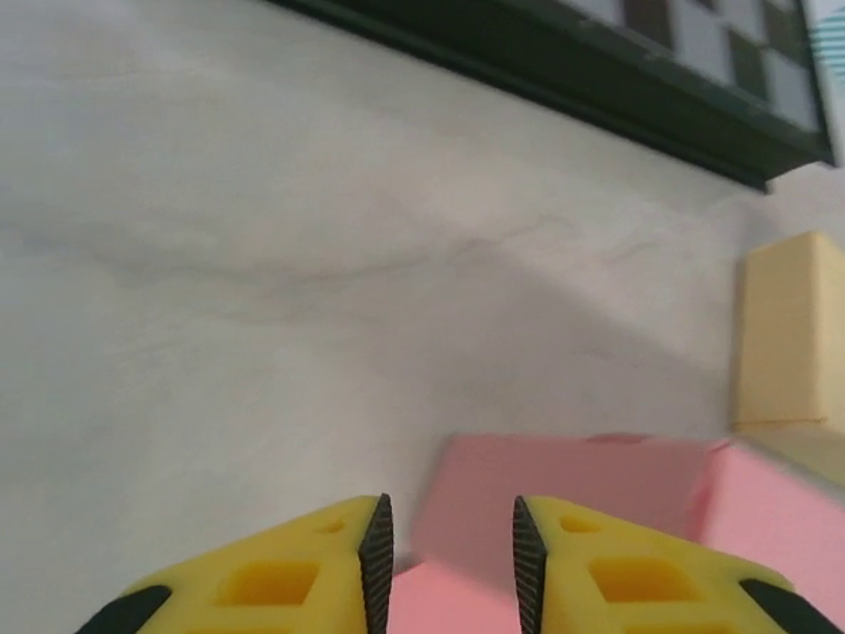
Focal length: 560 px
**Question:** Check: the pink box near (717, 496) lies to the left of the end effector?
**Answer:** No.

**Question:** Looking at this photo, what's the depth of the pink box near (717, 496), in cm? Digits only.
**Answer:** 11

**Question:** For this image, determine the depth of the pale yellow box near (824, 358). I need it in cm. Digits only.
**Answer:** 26

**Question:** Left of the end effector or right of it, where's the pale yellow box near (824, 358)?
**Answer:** right

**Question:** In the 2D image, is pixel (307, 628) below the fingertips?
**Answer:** Yes.

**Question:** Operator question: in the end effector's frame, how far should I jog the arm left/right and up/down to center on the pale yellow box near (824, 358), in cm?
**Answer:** right 18 and down 6

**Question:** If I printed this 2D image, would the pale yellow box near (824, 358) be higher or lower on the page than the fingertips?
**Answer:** Higher.

